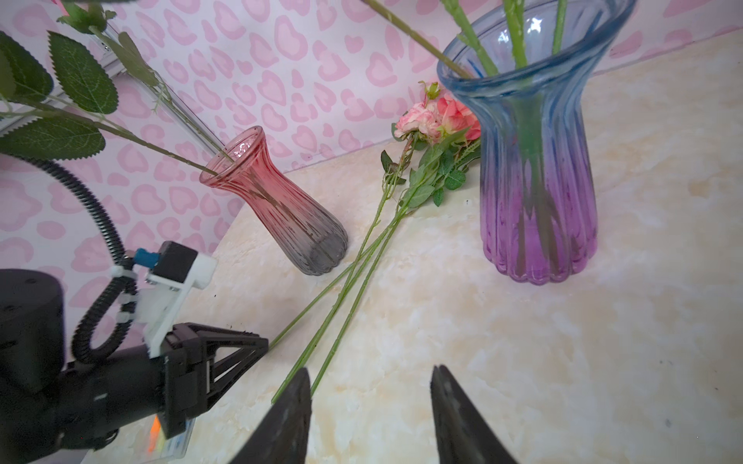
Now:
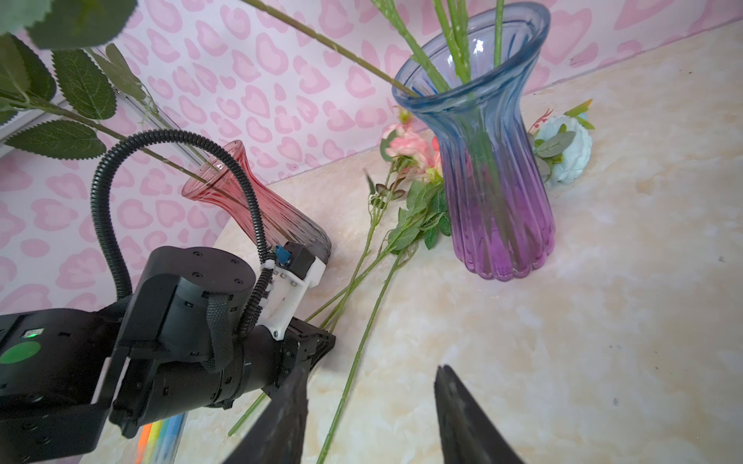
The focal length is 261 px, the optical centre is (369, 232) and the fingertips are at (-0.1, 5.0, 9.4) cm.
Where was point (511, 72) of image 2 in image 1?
[588, 52]
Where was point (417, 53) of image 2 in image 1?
[466, 30]
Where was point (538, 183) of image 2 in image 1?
[588, 181]
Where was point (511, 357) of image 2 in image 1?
[546, 367]
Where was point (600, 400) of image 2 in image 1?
[649, 419]
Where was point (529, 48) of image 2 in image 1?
[611, 26]
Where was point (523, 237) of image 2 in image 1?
[565, 239]
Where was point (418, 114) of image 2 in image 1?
[468, 98]
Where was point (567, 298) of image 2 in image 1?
[609, 306]
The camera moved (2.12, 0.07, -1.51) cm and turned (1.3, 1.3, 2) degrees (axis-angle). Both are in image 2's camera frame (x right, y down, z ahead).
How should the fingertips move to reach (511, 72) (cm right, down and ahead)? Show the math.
Match in image 1: (588, 52)
Lens distortion: small
Without the rotation = (588, 52) rotated by (-1.3, -1.3, -2) degrees = (569, 57)
Shift in x = 569 − 511 = 58 px
Pixels from centre = 569 − 369 = 200 px
Depth = (focal length × move right − pixels from centre × move ahead) / shift = (261 × 2.12 − 200 × (-1.51)) / 58 = (553.32 − (-302)) / 58 = 855.32 / 58 = 14.7 cm
Right of the camera ≈ 8.0 cm
Down from the camera ≈ -8.5 cm
Offset = (right, down, depth) − fingertips = (8.0, -8.5, 14.7) − (-0.1, 5.0, 9.4) = (8.1, -13.5, 5.3) cm
Between the fingers? no
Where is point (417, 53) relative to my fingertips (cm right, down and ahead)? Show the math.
Match in image 1: (466, 30)
Lens distortion: small
Without the rotation = (466, 30) rotated by (-1.3, -1.3, -2) degrees = (451, 38)
Shift in x = 451 − 417 = 34 px
Pixels from centre = 451 − 369 = 82 px
Depth = (focal length × move right − pixels from centre × move ahead) / shift = (261 × 2.12 − 82 × (-1.51)) / 34 = (553.32 − (-123.82)) / 34 = 677.14 / 34 = 19.9 cm
Right of the camera ≈ 3.7 cm
Down from the camera ≈ -12.9 cm
Offset = (right, down, depth) − fingertips = (3.7, -12.9, 19.9) − (-0.1, 5.0, 9.4) = (3.8, -17.9, 10.5) cm
Between the fingers? no
